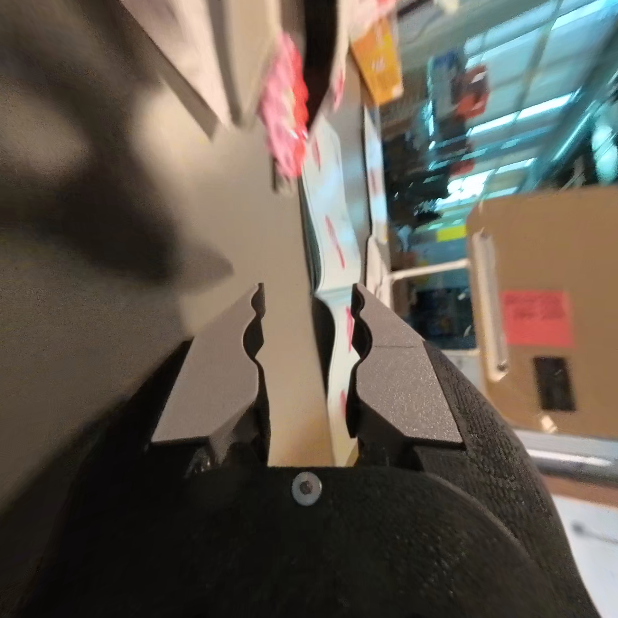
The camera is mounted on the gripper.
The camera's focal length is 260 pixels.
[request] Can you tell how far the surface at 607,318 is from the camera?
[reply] about 342 millimeters
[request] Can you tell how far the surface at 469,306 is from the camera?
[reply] about 4574 millimeters
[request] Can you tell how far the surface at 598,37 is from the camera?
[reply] about 3114 millimeters
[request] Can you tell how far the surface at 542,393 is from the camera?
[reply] about 339 millimeters
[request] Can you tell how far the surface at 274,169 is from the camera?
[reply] about 107 millimeters
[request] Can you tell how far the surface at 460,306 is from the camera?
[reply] about 4590 millimeters
